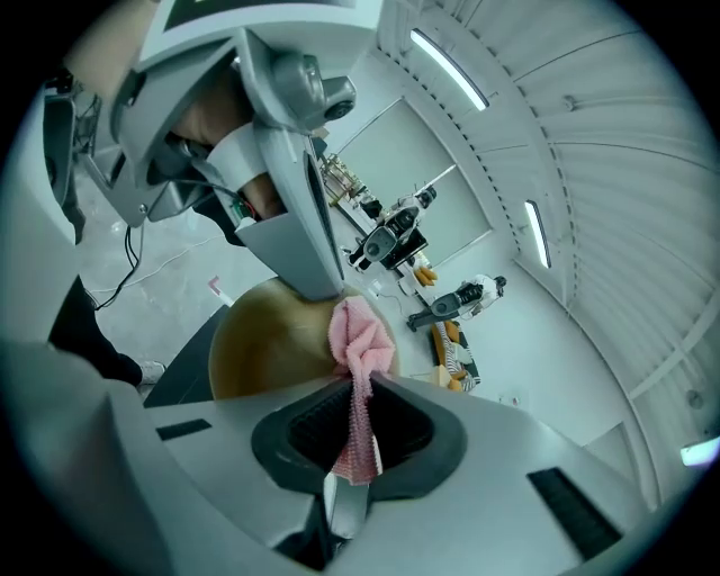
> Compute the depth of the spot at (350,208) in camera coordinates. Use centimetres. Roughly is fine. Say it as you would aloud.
Three hundred fifty-two centimetres.
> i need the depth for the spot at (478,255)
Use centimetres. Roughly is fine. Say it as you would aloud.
Three hundred sixty-five centimetres.
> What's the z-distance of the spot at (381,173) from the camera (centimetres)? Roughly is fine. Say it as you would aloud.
Three hundred five centimetres.
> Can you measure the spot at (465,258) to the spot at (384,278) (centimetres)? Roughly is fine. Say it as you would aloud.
Two hundred twenty centimetres.
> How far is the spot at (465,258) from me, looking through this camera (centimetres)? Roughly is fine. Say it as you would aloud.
Three hundred seventy-five centimetres.
